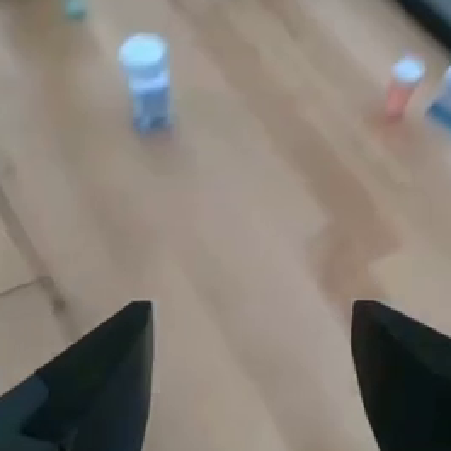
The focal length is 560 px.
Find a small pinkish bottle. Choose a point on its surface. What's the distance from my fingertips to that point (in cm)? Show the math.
Where the fingertips would meet: at (269, 329), depth ≈ 10.9 cm
Small pinkish bottle: at (409, 68), depth ≈ 51.9 cm
Forward = object depth - fingertip depth = 51.9 - 10.9 = 41.0 cm
Right of the fingertips ≈ 17.1 cm
Down from the fingertips ≈ -17.4 cm
Total distance = √(forward² + right² + down²) = √(41.0² + 17.1² + (-17.4)²) = 47.7 cm
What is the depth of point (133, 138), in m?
0.551
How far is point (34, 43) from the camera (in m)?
0.617
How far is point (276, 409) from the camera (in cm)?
42.1
